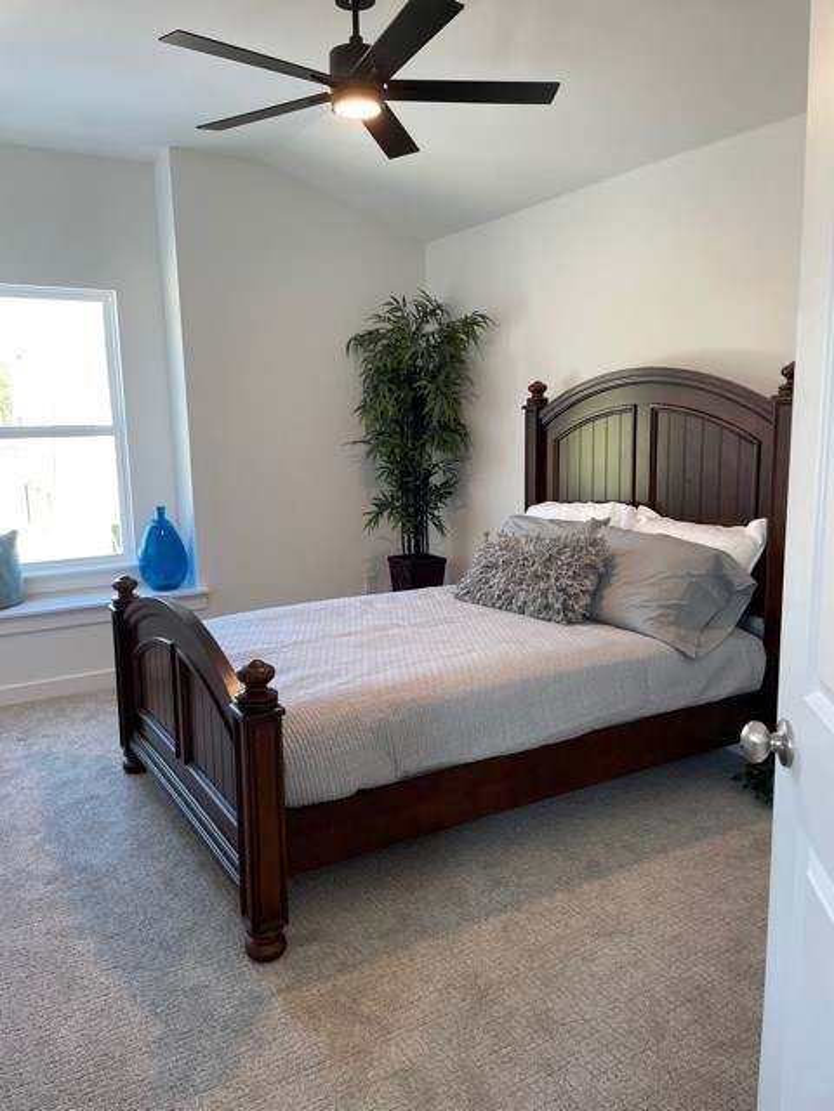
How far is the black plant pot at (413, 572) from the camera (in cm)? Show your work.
Opposite edges: (389, 573), (445, 567)
Physical size: about 34.0 cm
Apparent size = sqrt((445 - 389)^2 + (573 - 567)^2) = 56 px
Focal length: about 810 px
Distance = focal length * physical size / apparent size = 810 * 34.0 / 56 = 491.8 cm
